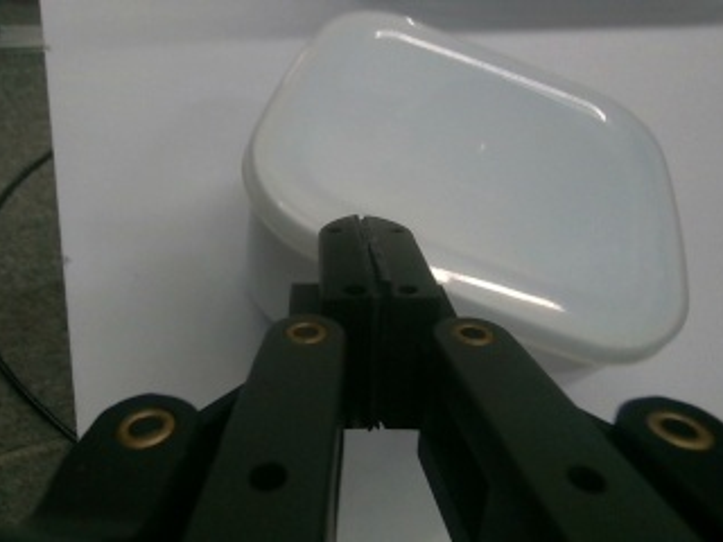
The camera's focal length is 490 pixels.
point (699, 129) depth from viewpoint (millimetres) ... 313
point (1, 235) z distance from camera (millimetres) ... 885
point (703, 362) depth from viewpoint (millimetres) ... 212
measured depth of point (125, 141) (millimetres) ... 197
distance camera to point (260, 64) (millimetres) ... 244
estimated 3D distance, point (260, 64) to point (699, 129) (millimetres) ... 267
